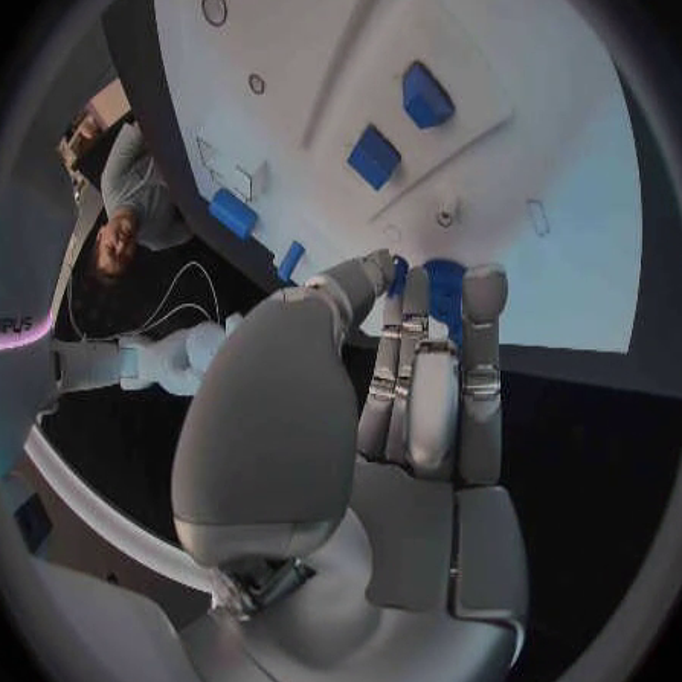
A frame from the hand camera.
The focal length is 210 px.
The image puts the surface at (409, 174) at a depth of 0.094 m.
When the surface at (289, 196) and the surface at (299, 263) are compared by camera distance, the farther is the surface at (299, 263).
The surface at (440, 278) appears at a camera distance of 0.140 m.
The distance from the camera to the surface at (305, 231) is 0.209 m.
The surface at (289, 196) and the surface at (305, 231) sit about 0.040 m from each other.
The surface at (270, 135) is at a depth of 0.118 m.
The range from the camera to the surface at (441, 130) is 0.066 m.
